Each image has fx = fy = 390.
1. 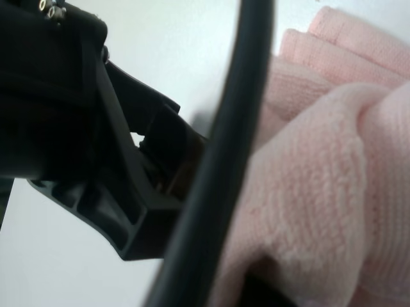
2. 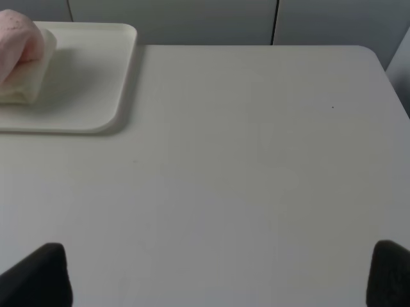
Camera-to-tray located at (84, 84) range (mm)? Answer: 556 millimetres
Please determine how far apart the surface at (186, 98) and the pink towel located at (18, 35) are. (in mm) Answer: 223 millimetres
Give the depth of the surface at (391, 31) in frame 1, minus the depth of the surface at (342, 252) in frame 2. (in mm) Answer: -256 millimetres
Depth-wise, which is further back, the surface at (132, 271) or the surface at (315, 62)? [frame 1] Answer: The surface at (132, 271)
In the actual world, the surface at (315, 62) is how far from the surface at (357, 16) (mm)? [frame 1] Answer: 24 millimetres
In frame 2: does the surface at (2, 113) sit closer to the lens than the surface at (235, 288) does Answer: No
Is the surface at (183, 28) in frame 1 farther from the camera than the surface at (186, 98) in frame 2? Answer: No
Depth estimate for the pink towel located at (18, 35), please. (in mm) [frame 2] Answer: 488 millimetres
